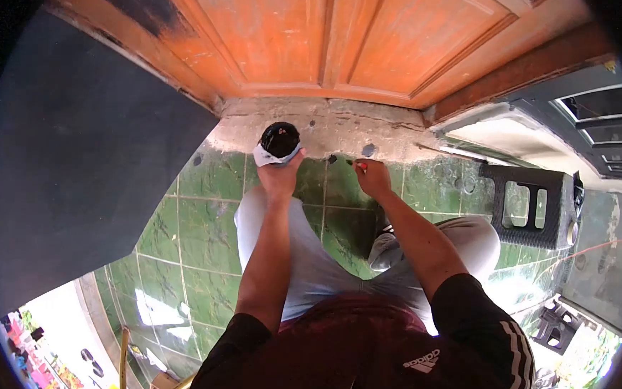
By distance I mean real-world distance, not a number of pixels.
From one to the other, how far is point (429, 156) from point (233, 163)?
0.781 m

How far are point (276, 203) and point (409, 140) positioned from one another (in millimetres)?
591

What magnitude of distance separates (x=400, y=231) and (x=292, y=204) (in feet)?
0.917

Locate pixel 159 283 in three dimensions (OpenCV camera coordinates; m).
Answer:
(-0.753, 0.433, 0.833)

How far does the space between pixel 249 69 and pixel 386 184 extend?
0.504m

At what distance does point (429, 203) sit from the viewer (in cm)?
81.3

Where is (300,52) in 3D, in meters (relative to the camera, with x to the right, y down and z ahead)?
(-0.028, -0.356, 0.468)

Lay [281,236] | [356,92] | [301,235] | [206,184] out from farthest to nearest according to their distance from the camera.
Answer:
[206,184] > [356,92] > [301,235] > [281,236]

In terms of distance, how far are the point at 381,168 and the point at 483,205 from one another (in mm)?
695

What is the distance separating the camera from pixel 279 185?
46.8cm

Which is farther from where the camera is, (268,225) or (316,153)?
(316,153)

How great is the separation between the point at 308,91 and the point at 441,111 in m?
0.481

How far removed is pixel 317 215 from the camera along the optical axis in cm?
81.4

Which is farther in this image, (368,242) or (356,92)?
(368,242)

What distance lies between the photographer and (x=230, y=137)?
0.769 m

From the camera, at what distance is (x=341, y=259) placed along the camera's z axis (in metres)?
0.819

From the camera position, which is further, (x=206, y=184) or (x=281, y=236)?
(x=206, y=184)

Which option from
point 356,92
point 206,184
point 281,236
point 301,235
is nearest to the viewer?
point 281,236

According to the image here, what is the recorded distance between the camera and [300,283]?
0.465 meters

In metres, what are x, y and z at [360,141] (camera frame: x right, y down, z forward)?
(0.179, -0.193, 0.769)

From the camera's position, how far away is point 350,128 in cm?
76.0

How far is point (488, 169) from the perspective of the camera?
2.476 ft

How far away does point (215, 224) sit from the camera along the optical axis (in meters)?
0.812
